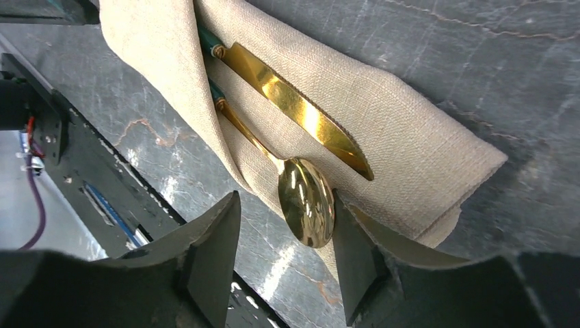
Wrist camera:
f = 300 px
Operator: How far away from the viewer does the surface at (370, 45) sit? Use a full sentence.
Robot: As far as I can tell, the surface at (370, 45) is 140 mm from the camera.
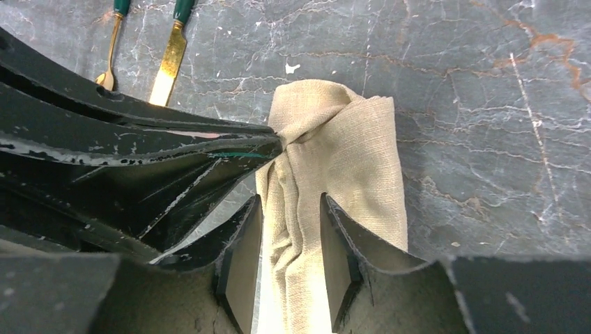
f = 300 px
Operator: How far away from the viewer does the surface at (401, 72) sit? Use a full sentence.
Robot: As far as I can tell, the surface at (401, 72) is 169 mm from the camera.
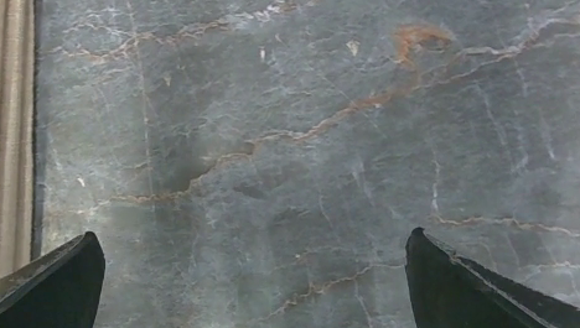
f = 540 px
Operator: How far away from the viewer does the surface at (248, 217) sit? Use a full sentence.
Robot: As far as I can tell, the surface at (248, 217) is 203 mm from the camera.
